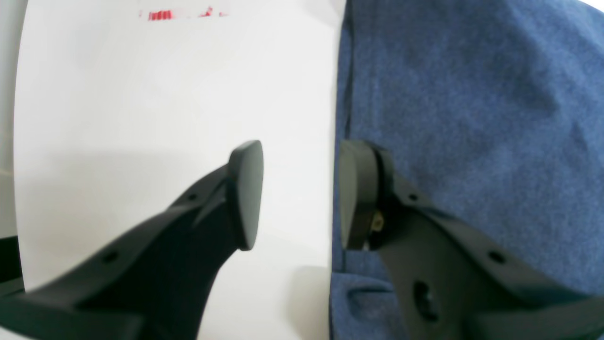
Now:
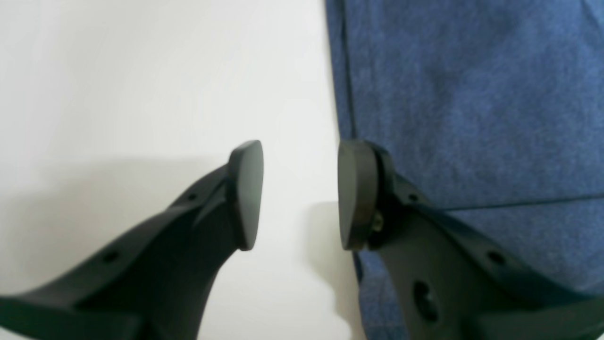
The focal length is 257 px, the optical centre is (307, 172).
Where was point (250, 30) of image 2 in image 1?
[312, 73]
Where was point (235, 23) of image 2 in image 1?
[300, 66]
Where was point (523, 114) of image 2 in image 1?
[542, 166]
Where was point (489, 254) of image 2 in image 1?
on the gripper
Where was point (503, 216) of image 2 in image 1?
[521, 254]
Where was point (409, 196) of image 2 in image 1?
on the gripper
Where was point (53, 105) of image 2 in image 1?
[132, 117]
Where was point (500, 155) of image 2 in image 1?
[520, 199]
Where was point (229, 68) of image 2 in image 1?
[291, 102]
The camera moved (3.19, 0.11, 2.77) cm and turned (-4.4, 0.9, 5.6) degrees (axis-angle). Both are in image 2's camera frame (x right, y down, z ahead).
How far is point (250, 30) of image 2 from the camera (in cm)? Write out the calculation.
Same point in image 1: (312, 73)
Lens distortion: small
Without the rotation = (312, 73) rotated by (4.4, -0.9, -5.6) degrees = (297, 50)
Disparity in x = 297 - 250 = 47 px
Pixels from centre = 297 - 307 = -10 px
Depth = (focal length × move right - pixels from centre × move ahead) / disparity = (257 × 3.19 - (-10) × 2.77) / 47 = (819.83 - (-27.7)) / 47 = 847.53 / 47 = 18.0 cm
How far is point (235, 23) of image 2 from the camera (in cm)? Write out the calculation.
Same point in image 1: (300, 66)
Lens distortion: small
Without the rotation = (300, 66) rotated by (4.4, -0.9, -5.6) degrees = (284, 43)
Disparity in x = 284 - 235 = 49 px
Pixels from centre = 284 - 307 = -23 px
Depth = (focal length × move right - pixels from centre × move ahead) / disparity = (257 × 3.19 - (-23) × 2.77) / 49 = (819.83 - (-63.71)) / 49 = 883.54 / 49 = 18.0 cm
